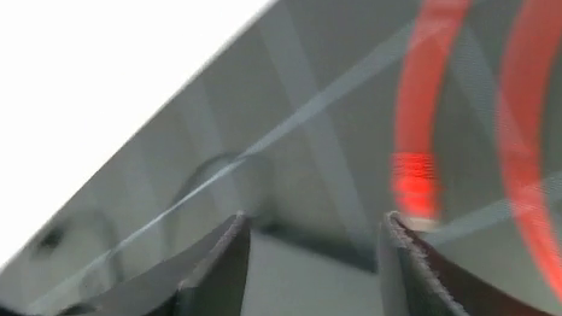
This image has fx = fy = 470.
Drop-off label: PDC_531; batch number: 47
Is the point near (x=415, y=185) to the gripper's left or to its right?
right
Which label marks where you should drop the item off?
The drop-off label is PDC_531.
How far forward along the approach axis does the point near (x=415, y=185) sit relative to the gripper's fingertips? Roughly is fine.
3 inches
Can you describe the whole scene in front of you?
Two dark gripper fingers reach in from the bottom edge, over a dark grey surface crossed by paler lines. Red cable-like strands curve down the right side, and thin dark cables loop on the left. A bright white area fills the upper left corner, and a plain grey shape sits at the bottom between the fingers.
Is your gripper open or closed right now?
It is open.
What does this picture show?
It is a blurry close-up of two dark gripper fingers above a dark, pale-lined surface with red and dark cable-like strands on it.
